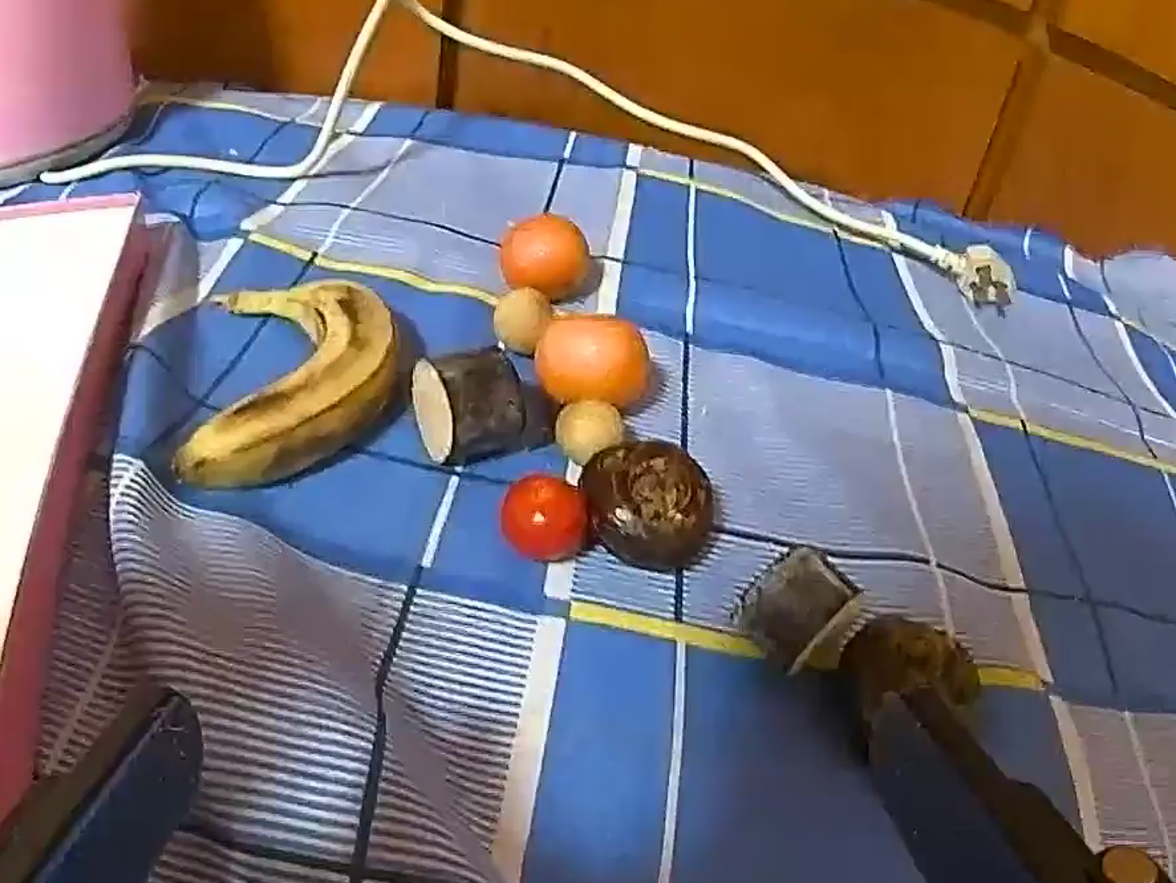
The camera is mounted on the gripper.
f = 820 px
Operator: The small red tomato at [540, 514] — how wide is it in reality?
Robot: 0.026 metres.
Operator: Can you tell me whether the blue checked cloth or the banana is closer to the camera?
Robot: The blue checked cloth.
